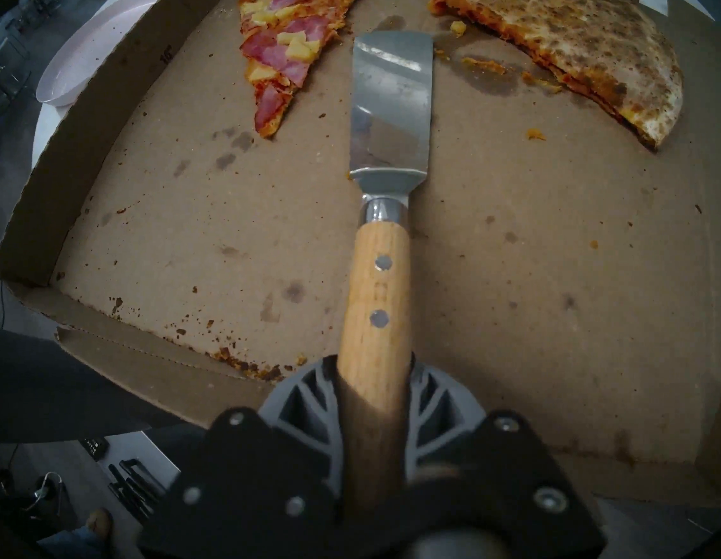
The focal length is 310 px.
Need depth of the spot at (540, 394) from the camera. Somewhere near 13.1 centimetres.
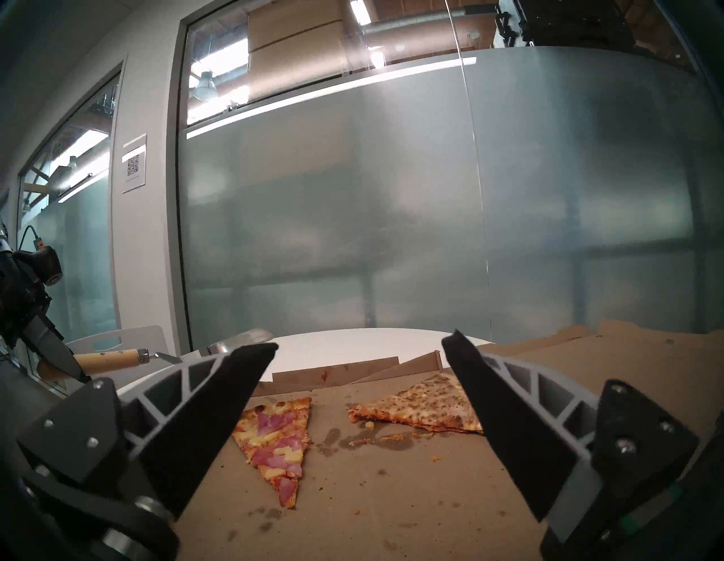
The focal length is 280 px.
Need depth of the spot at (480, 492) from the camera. Somewhere near 22.7 centimetres.
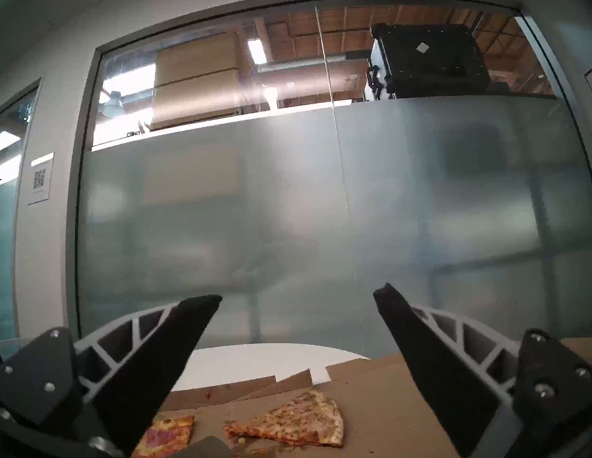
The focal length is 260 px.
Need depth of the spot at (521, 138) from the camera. Somewhere near 103.0 centimetres.
